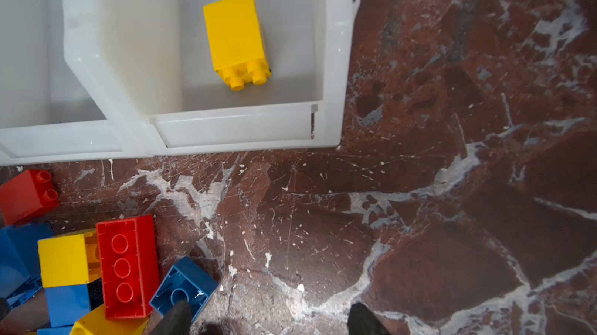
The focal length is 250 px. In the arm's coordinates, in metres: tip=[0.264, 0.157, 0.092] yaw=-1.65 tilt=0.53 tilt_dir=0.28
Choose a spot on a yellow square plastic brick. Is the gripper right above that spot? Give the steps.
Yellow square plastic brick: at (239, 59)
Spot straight below the gripper: (288, 249)
Error right in the picture ≈ -0.025 m
Error up in the picture ≈ 0.113 m
Picture right, in the arm's axes = (cos(yaw), sin(yaw)) = (cos(-1.65), sin(-1.65)) = (-0.079, -0.997)
Picture up, in the arm's axes = (-sin(yaw), cos(yaw)) = (0.997, -0.079)
Move = error right · picture right + error up · picture up = -0.025 · (-0.079, -0.997) + 0.113 · (0.997, -0.079) = (0.115, 0.016) m
Target = tip + move = (0.264, 0.157) + (0.115, 0.016) = (0.379, 0.173) m
Length of the move = √(0.115² + 0.016²) = 0.116 m
Lined up (within 0.02 m)? 0.116 ≥ 0.02, so no
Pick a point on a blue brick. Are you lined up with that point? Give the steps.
Blue brick: at (187, 282)
Spot straight below the gripper: (288, 249)
Error right in the picture ≈ -0.070 m
Error up in the picture ≈ -0.022 m
Picture right, in the arm's axes = (cos(yaw), sin(yaw)) = (cos(-1.65), sin(-1.65)) = (-0.079, -0.997)
Picture up, in the arm's axes = (-sin(yaw), cos(yaw)) = (0.997, -0.079)
Move = error right · picture right + error up · picture up = -0.070 · (-0.079, -0.997) + (-0.022) · (0.997, -0.079) = (-0.016, 0.072) m
Target = tip + move = (0.264, 0.157) + (-0.016, 0.072) = (0.248, 0.229) m
Length of the move = √((-0.016)² + 0.072²) = 0.074 m
Lined up (within 0.02 m)? 0.074 ≥ 0.02, so no
